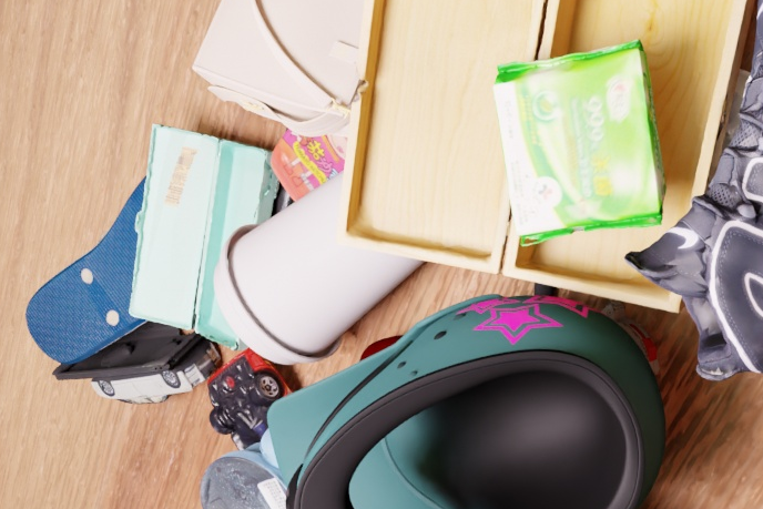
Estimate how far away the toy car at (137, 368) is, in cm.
105.4
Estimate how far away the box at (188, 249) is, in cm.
94.6
